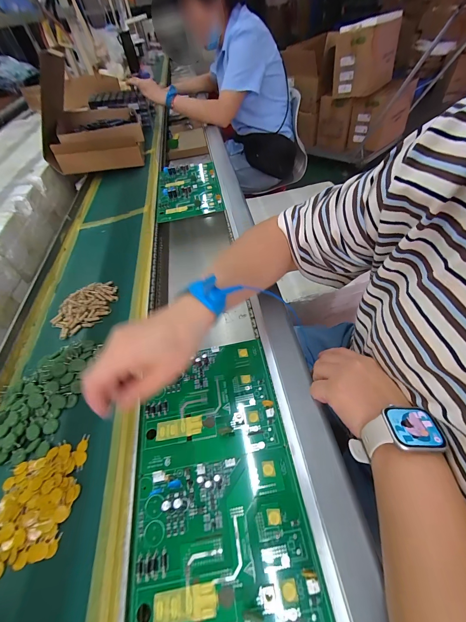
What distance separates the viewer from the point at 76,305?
0.425 meters

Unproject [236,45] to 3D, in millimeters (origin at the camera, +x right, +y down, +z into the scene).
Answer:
(13, -905, 903)

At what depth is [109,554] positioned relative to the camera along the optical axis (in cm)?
23.2

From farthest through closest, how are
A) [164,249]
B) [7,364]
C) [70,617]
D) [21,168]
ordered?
[21,168] > [164,249] > [7,364] > [70,617]

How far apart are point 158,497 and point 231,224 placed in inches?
18.49

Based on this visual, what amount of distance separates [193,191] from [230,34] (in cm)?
70.6

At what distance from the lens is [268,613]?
0.208 metres

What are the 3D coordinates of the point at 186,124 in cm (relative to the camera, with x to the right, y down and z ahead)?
(-22.1, -89.1, 126.9)

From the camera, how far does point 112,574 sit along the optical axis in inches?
8.90

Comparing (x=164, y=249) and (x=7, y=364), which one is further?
(x=164, y=249)

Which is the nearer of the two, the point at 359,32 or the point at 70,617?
the point at 70,617

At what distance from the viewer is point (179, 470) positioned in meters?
0.280

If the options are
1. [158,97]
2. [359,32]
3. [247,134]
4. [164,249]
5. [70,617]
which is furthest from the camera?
[359,32]

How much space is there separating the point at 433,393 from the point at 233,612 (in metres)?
0.238

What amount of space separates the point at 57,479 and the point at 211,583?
18.1 centimetres

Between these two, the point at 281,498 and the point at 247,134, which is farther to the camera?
the point at 247,134

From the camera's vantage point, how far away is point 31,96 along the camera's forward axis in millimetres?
1077

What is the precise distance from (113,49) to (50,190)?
135.4 cm

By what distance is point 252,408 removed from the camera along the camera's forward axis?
311mm

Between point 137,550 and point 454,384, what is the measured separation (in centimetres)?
30.7

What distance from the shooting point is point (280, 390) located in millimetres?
321

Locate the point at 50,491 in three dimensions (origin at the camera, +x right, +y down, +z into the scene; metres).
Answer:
(-0.185, 0.182, 0.267)

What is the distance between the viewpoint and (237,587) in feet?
0.722
